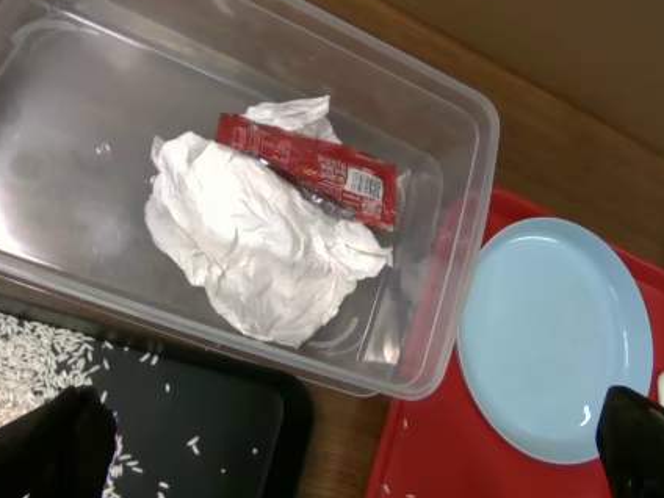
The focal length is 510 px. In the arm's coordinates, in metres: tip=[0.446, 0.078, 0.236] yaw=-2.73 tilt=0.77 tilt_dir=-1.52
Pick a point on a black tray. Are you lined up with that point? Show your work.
Black tray: at (235, 403)
Where the gripper would land if lowered straight down: (228, 379)
Gap right in the picture ≈ 0.006 m
Gap up in the picture ≈ -0.014 m
Picture right, in the arm's axes = (cos(yaw), sin(yaw)) = (cos(-2.73), sin(-2.73)) = (-0.916, -0.400)
Picture up, in the arm's axes = (-sin(yaw), cos(yaw)) = (0.400, -0.916)
Move = gap right × picture right + gap up × picture up = 0.006 × (-0.916, -0.400) + (-0.014) × (0.400, -0.916) = (-0.011, 0.010) m
Goal = tip + move = (0.446, 0.078) + (-0.011, 0.010) = (0.435, 0.088) m
Length of the move = √((-0.011)² + 0.010²) = 0.015 m
Lined up (within 0.02 m)? 0.015 < 0.02, so yes
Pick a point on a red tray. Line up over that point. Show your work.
Red tray: at (451, 469)
Where the gripper would land if lowered straight down: (228, 379)
Gap right in the picture ≈ 0.157 m
Gap up in the picture ≈ -0.061 m
Picture right, in the arm's axes = (cos(yaw), sin(yaw)) = (cos(-2.73), sin(-2.73)) = (-0.916, -0.400)
Picture up, in the arm's axes = (-sin(yaw), cos(yaw)) = (0.400, -0.916)
Move = gap right × picture right + gap up × picture up = 0.157 × (-0.916, -0.400) + (-0.061) × (0.400, -0.916) = (-0.168, -0.007) m
Goal = tip + move = (0.446, 0.078) + (-0.168, -0.007) = (0.278, 0.071) m
Length of the move = √((-0.168)² + (-0.007)²) = 0.168 m
Lined up before the move (within 0.02 m)? 0.168 ≥ 0.02, so no
